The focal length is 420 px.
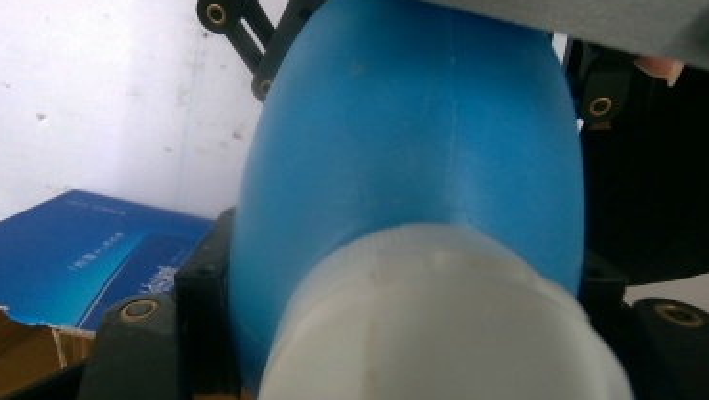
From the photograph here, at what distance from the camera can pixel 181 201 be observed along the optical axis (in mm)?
343

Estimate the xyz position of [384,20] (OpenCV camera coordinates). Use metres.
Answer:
(0.006, -0.037, 0.085)

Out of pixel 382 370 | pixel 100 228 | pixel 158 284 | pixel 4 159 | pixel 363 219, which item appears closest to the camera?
pixel 382 370

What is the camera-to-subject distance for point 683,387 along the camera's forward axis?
66 mm

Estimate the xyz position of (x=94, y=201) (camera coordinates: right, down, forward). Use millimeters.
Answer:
(-210, 1, 324)

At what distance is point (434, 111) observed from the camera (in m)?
0.077

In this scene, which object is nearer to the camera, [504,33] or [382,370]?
[382,370]

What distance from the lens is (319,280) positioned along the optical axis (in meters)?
0.067

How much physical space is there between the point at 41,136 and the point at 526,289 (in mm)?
389

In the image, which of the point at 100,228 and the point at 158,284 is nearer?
the point at 158,284

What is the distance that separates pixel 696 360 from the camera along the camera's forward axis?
72 millimetres

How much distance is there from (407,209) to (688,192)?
449 millimetres

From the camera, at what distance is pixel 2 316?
11.40 inches

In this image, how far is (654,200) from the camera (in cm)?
41.4

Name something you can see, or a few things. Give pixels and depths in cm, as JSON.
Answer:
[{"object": "bottle", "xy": [409, 175], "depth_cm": 7.4}]

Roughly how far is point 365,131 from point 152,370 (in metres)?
0.055

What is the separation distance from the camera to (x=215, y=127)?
323mm

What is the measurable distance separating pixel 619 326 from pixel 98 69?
0.356m
